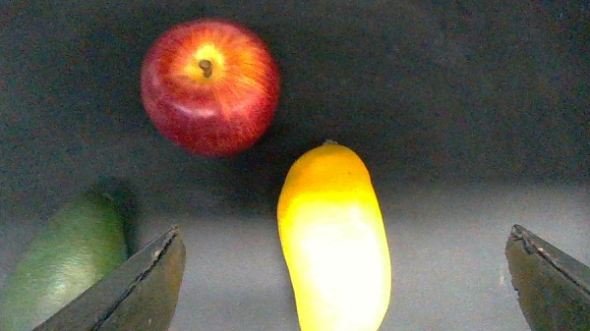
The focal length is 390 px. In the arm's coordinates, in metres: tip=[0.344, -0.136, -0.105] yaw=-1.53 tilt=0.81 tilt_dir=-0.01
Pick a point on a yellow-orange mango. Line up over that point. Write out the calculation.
Yellow-orange mango: pixel (336, 252)
Going straight down, the gripper lands at: (308, 249)
Offset right in the image ≈ 0.015 m
Offset up in the image ≈ -0.002 m
Image right, in the arm's axes = (cos(yaw), sin(yaw)) = (cos(-1.53), sin(-1.53)) = (0.041, -0.999)
Image up, in the arm's axes = (-sin(yaw), cos(yaw)) = (0.999, 0.041)
Move = offset right × image right + offset up × image up = 0.015 × (0.041, -0.999) + (-0.002) × (0.999, 0.041) = (-0.001, -0.015) m
Goal = tip + move = (0.344, -0.136) + (-0.001, -0.015) = (0.343, -0.151) m
Length of the move = √((-0.001)² + (-0.015)²) = 0.015 m
Already lined up (within 0.02 m)? 0.015 < 0.02, so yes
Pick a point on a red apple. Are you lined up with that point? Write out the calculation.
Red apple: pixel (208, 85)
Going straight down, the gripper lands at: (308, 249)
Offset right in the image ≈ -0.056 m
Offset up in the image ≈ 0.085 m
Image right, in the arm's axes = (cos(yaw), sin(yaw)) = (cos(-1.53), sin(-1.53)) = (0.041, -0.999)
Image up, in the arm's axes = (-sin(yaw), cos(yaw)) = (0.999, 0.041)
Move = offset right × image right + offset up × image up = -0.056 × (0.041, -0.999) + 0.085 × (0.999, 0.041) = (0.083, 0.059) m
Goal = tip + move = (0.344, -0.136) + (0.083, 0.059) = (0.427, -0.077) m
Length of the move = √(0.083² + 0.059²) = 0.102 m
Lined up (within 0.02 m)? 0.102 ≥ 0.02, so no
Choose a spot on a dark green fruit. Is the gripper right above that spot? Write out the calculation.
Dark green fruit: pixel (61, 261)
Going straight down, the gripper lands at: (308, 249)
Offset right in the image ≈ -0.124 m
Offset up in the image ≈ -0.008 m
Image right, in the arm's axes = (cos(yaw), sin(yaw)) = (cos(-1.53), sin(-1.53)) = (0.041, -0.999)
Image up, in the arm's axes = (-sin(yaw), cos(yaw)) = (0.999, 0.041)
Move = offset right × image right + offset up × image up = -0.124 × (0.041, -0.999) + (-0.008) × (0.999, 0.041) = (-0.013, 0.124) m
Goal = tip + move = (0.344, -0.136) + (-0.013, 0.124) = (0.331, -0.012) m
Length of the move = √((-0.013)² + 0.124²) = 0.125 m
Lined up (within 0.02 m)? 0.125 ≥ 0.02, so no
